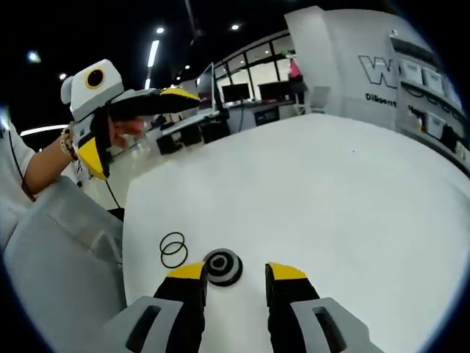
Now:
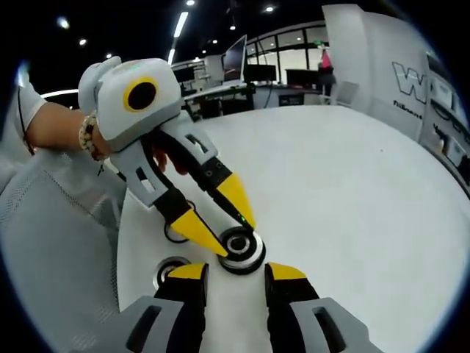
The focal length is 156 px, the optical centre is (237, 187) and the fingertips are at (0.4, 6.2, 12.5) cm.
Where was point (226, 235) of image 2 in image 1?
[210, 255]
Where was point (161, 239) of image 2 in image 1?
[159, 266]
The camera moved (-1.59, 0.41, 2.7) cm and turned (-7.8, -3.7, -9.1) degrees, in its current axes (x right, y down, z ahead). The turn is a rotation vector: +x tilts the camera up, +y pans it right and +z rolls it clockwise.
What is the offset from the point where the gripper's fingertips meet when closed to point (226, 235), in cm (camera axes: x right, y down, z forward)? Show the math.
Same point in image 1: (210, 255)
Lens distortion: too large to triangulate
Depth ≈ 13.4 cm
Right of the camera ≈ -0.9 cm
Down from the camera ≈ 4.3 cm
From the fingertips = (right, down, depth) − fingertips = (-0.9, 4.3, 13.4) − (0.4, 6.2, 12.5) = (-1.3, -1.9, 0.9) cm
Is that point where the fingertips would close? no
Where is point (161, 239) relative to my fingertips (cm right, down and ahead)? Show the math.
Same point in image 1: (159, 266)
Lens distortion: too large to triangulate
Depth ≈ 15.8 cm
Right of the camera ≈ -8.7 cm
Down from the camera ≈ 6.0 cm
From the fingertips = (right, down, depth) − fingertips = (-8.7, 6.0, 15.8) − (0.4, 6.2, 12.5) = (-9.1, -0.2, 3.3) cm
Is that point where the fingertips would close? no
